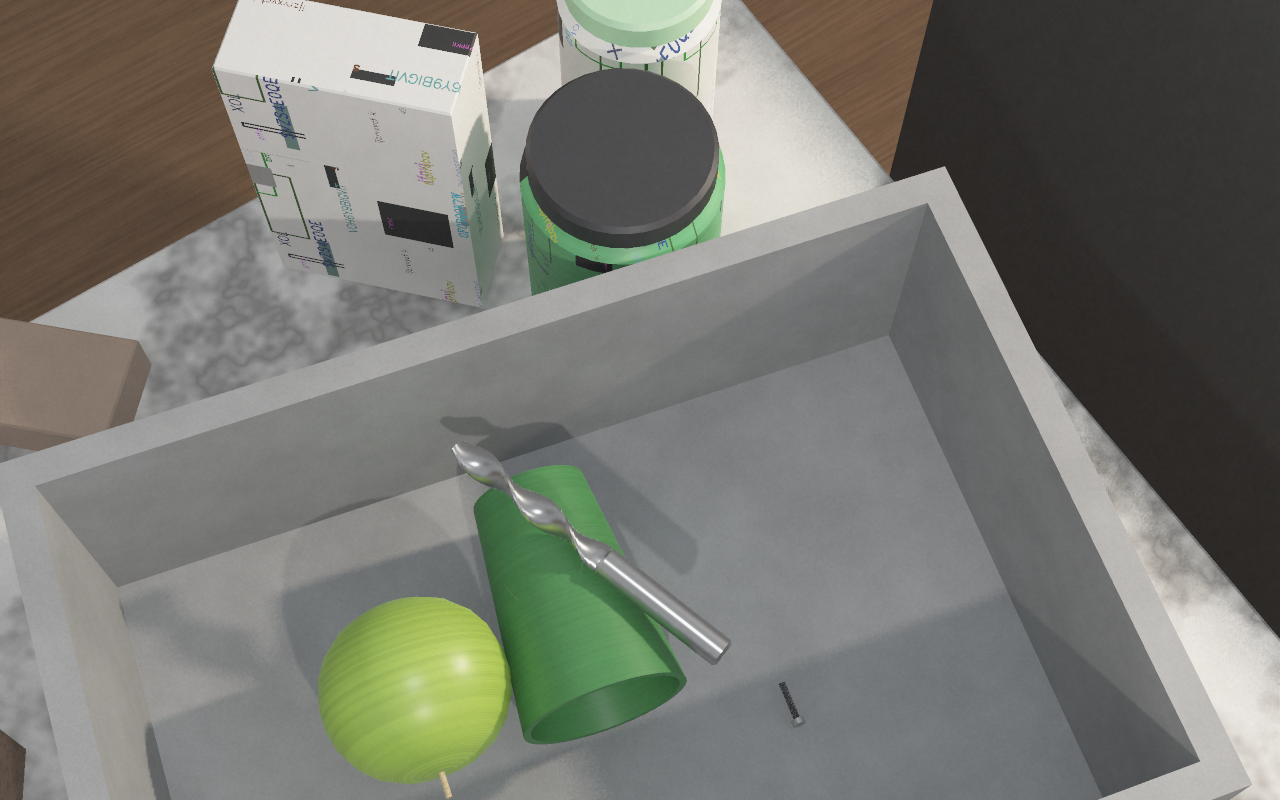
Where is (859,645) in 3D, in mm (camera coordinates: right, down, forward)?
(92, 103, 758)

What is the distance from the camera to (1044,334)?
48.98 inches

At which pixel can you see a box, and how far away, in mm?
(366,144), 714 mm

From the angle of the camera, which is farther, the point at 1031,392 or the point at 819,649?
the point at 819,649

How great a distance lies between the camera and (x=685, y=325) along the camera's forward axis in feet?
2.405

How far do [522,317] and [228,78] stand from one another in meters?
0.145

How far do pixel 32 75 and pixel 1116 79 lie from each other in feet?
4.225

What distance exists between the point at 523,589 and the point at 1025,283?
624 millimetres

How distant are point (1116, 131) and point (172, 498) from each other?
0.589m

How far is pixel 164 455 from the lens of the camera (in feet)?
2.213

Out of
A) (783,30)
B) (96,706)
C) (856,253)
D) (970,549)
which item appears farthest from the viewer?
(783,30)

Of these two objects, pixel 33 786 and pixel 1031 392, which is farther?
pixel 33 786

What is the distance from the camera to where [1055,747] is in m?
0.741

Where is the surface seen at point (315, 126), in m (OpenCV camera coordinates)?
(-0.127, -0.107, 0.710)

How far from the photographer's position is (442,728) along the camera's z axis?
26.55 inches

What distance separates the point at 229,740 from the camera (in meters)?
0.740

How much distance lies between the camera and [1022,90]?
1.098 m

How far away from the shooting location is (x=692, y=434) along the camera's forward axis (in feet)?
2.615
